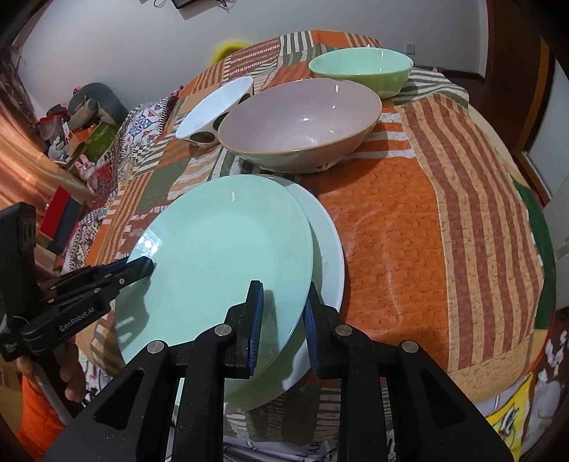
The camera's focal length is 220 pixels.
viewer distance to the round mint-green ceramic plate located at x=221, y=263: 15.5 centimeters
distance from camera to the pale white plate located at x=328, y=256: 12.8 centimeters
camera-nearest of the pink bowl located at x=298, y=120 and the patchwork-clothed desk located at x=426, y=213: The patchwork-clothed desk
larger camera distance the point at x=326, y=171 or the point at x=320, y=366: The point at x=326, y=171
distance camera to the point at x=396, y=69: 20.3 centimeters
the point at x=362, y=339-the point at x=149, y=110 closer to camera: The point at x=362, y=339
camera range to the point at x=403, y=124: 18.2 centimeters
